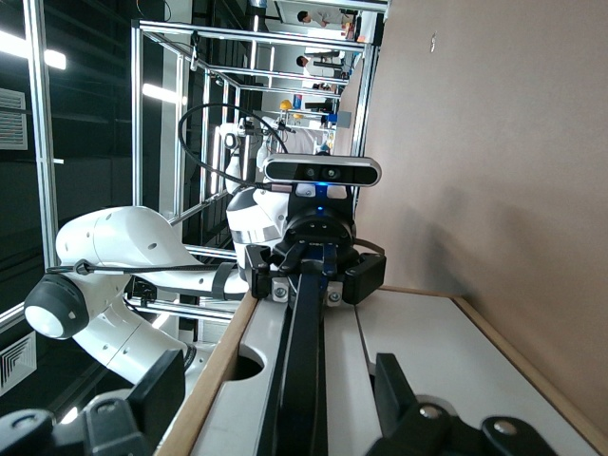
Q: distance the spot seen at <306, 352> and the spot at pixel <583, 95>
Reply in plain English.
A: A string stretched from the spot seen at <306, 352> to the spot at pixel <583, 95> would measure 231 millimetres.
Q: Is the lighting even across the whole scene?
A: No, the left side has dark areas broken up by bright lights, while the brown surface on the right is more evenly lit.
Q: So how far away from us is the spot at pixel <88, 426> in this picture? Reply in plain English.
A: The z-distance from the camera to the spot at pixel <88, 426> is 102 millimetres.
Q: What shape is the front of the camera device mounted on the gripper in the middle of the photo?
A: A long bar with rounded ends
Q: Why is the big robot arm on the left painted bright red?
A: The robot arm on the left isn't red; it's white with dark parts.
